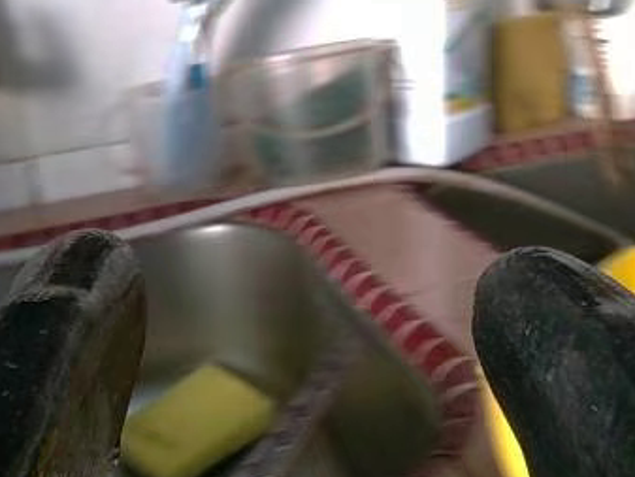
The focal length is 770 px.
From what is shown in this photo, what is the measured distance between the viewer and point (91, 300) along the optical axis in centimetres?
7.9

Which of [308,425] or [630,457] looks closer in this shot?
[630,457]

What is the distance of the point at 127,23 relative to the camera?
22.15 inches

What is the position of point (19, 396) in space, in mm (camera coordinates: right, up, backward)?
(-25, -14, -63)

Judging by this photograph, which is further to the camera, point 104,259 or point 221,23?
point 221,23

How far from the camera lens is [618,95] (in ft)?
2.12

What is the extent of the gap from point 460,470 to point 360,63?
32.6 cm

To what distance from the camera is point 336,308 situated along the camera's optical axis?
43.5 centimetres

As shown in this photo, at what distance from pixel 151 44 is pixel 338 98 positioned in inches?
6.56

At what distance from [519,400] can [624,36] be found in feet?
2.00

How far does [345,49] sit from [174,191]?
0.16 m

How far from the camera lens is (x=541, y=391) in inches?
3.44

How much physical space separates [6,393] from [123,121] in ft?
1.80

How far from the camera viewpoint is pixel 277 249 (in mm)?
516

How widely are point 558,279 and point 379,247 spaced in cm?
35.2

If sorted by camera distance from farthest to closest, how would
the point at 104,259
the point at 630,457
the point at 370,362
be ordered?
the point at 370,362, the point at 104,259, the point at 630,457

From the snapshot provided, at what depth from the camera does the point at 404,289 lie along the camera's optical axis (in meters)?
0.39

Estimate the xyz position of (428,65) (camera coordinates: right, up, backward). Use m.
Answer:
(0.079, 0.125, -0.548)

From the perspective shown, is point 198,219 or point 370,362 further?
point 198,219

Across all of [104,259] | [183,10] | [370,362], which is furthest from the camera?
[183,10]

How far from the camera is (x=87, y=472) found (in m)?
0.08

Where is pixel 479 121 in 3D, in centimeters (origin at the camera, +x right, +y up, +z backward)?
(12.3, 9.0, -58.9)

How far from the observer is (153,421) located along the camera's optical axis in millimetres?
524
